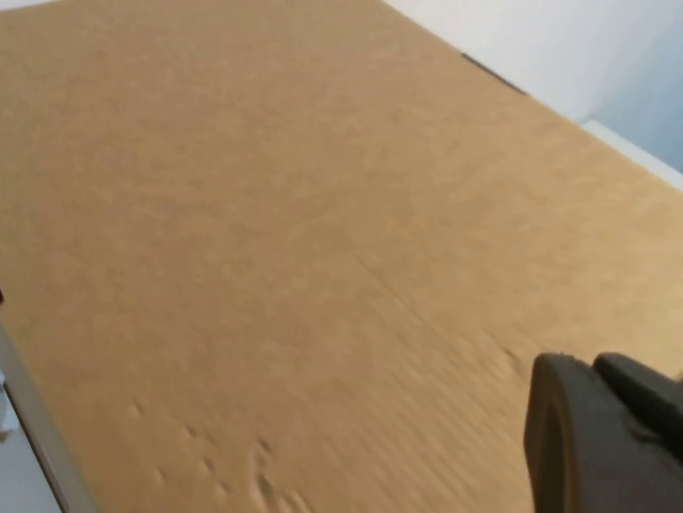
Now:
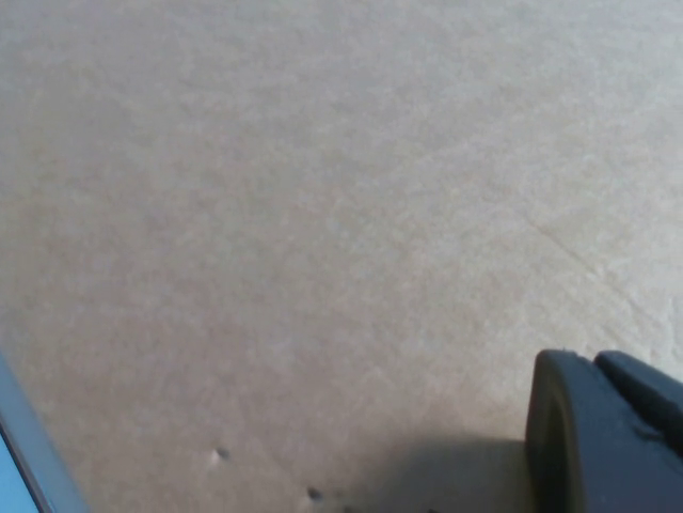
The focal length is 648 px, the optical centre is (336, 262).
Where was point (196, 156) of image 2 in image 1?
[144, 228]
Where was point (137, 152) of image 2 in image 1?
[105, 226]
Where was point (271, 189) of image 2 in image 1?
[191, 248]
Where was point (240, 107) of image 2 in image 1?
[177, 194]
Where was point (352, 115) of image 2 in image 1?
[254, 197]
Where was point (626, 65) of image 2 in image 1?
[467, 152]
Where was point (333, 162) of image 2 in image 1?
[235, 229]
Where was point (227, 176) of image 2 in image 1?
[163, 240]
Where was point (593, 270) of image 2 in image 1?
[399, 296]
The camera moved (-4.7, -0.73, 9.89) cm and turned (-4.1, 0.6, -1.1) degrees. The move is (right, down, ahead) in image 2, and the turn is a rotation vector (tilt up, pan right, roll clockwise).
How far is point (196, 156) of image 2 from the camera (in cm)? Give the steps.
Match in image 1: (144, 228)
Lens distortion: small
Without the rotation = (144, 228) rotated by (4.1, -0.6, 1.1) degrees = (136, 177)
Parallax in x = 136 − 196 = -60 px
Pixels from centre = 136 − 336 = -200 px
Depth = (focal length × move right − pixels from centre × move ahead) / parallax = (648 × (-4.7) − (-200) × 9.89) / (-60) = (-3045.6 − (-1978)) / (-60) = -1067.6 / (-60) = 17.8 cm
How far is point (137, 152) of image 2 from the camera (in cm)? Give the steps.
Match in image 1: (105, 226)
Lens distortion: small
Without the rotation = (105, 226) rotated by (4.1, -0.6, 1.1) degrees = (97, 174)
Parallax in x = 97 − 137 = -40 px
Pixels from centre = 97 − 336 = -239 px
Depth = (focal length × move right − pixels from centre × move ahead) / parallax = (648 × (-4.7) − (-239) × 9.89) / (-40) = (-3045.6 − (-2363.71)) / (-40) = -681.89 / (-40) = 17.0 cm
